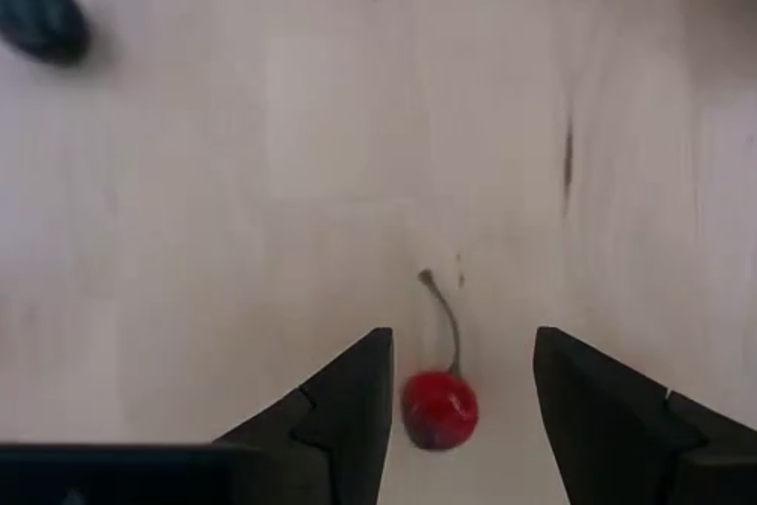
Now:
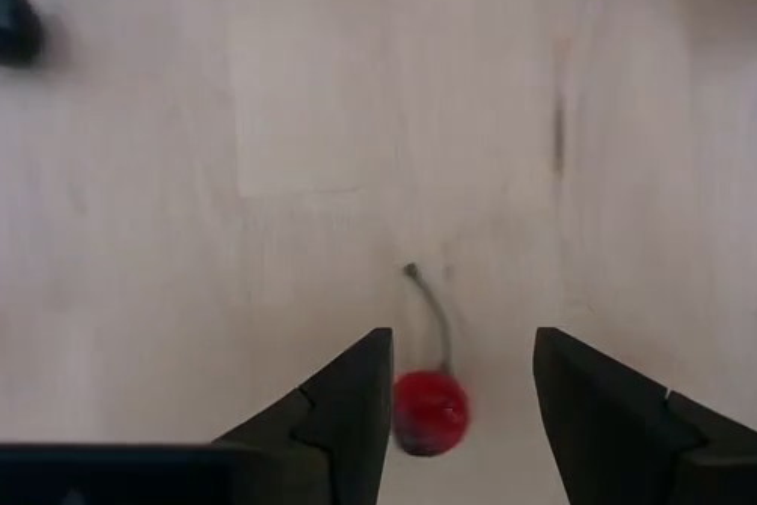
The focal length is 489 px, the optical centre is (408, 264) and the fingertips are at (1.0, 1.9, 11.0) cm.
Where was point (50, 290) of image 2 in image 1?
[79, 280]
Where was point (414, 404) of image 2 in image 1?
[425, 402]
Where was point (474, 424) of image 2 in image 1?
[482, 421]
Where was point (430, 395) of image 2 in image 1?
[441, 394]
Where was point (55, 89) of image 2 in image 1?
[96, 89]
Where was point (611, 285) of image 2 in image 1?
[612, 297]
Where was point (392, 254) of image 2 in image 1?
[409, 260]
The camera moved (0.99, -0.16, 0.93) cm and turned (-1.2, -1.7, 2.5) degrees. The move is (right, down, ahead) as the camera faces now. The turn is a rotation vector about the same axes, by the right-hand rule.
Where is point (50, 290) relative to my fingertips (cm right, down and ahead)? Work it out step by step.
Match in image 1: (79, 280)
Lens distortion: small
Corrected for the turn = (79, 280) rotated by (1.2, 1.7, -2.5) degrees = (101, 283)
Shift in x = 101 - 50 = 51 px
Pixels from centre = 101 - 408 = -307 px
Depth = (focal length · move right - pixels from centre · move ahead) / shift = (489 · 0.99 - (-307) · 0.93) / 51 = (484.11 - (-285.51)) / 51 = 769.62 / 51 = 15.1 cm
Right of the camera = (x - centre x) · depth / focal length = (50 - 408) · 15.1 / 489 = -11.1 cm
Down from the camera = (y - centre y) · depth / focal length = (290 - 264) · 15.1 / 489 = 0.8 cm
From the fingertips = (right, down, depth) - fingertips = (-11.1, 0.8, 15.1) - (1.0, 1.9, 11.0) = (-12.1, -1.1, 4.1) cm
Would closing now pinch that exact spot? no
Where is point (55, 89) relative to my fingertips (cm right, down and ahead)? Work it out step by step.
Match in image 1: (96, 89)
Lens distortion: small
Corrected for the turn = (96, 89) rotated by (1.2, 1.7, -2.5) degrees = (106, 94)
Shift in x = 106 - 55 = 51 px
Pixels from centre = 106 - 408 = -302 px
Depth = (focal length · move right - pixels from centre · move ahead) / shift = (489 · 0.99 - (-302) · 0.93) / 51 = (484.11 - (-280.86)) / 51 = 764.97 / 51 = 15.0 cm
Right of the camera ≈ -11.0 cm
Down from the camera ≈ -5.5 cm
From the fingertips = (right, down, depth) - fingertips = (-11.0, -5.5, 15.0) - (1.0, 1.9, 11.0) = (-12.0, -7.4, 4.0) cm
Would closing now pinch that exact spot? no
